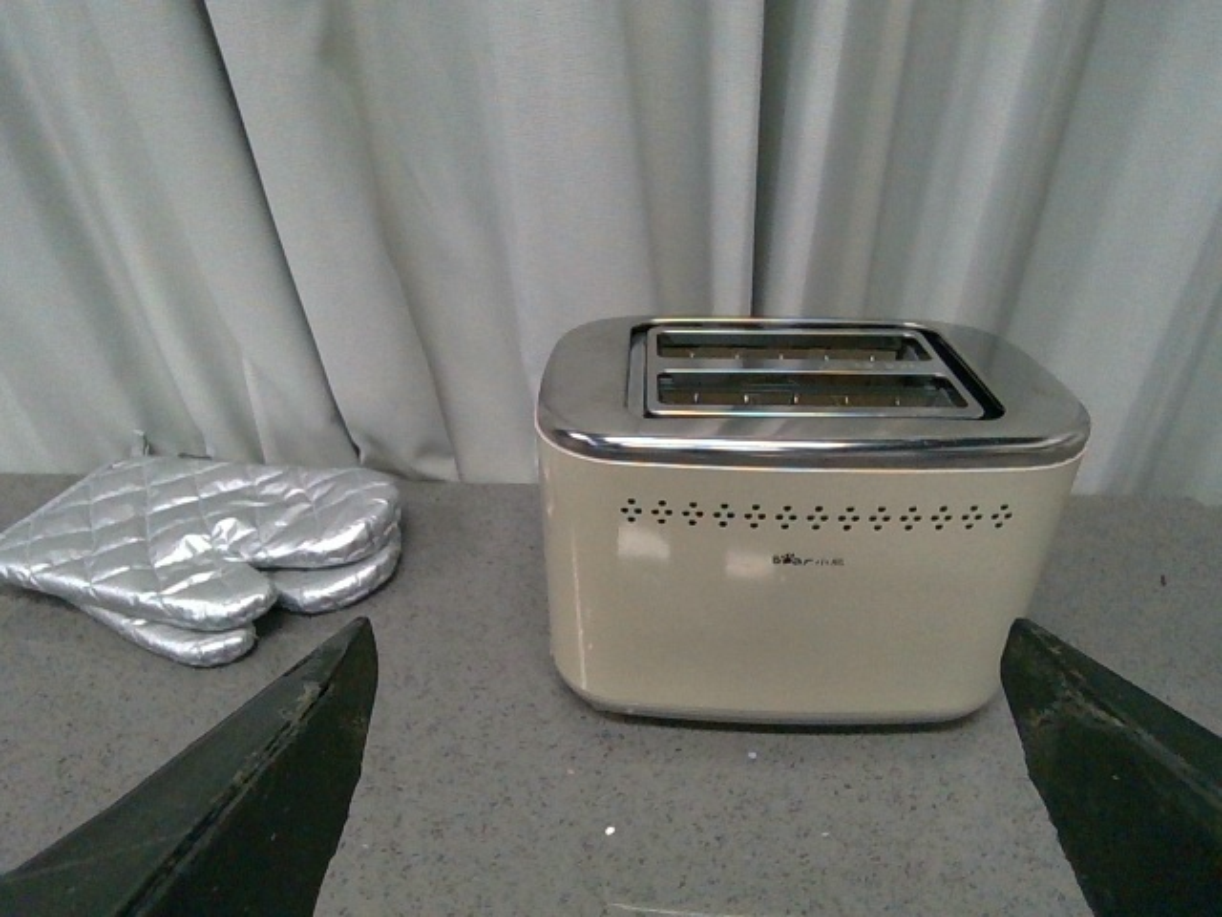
I'm curious how wide the toaster seen at (814, 554) is. (Unit: inches) Tell me briefly.
Answer:
About 9 in, judging by the image.
What's the camera's distance to the toaster seen at (814, 554)? (Unit: inches) Tell me briefly.
Answer:
13 in.
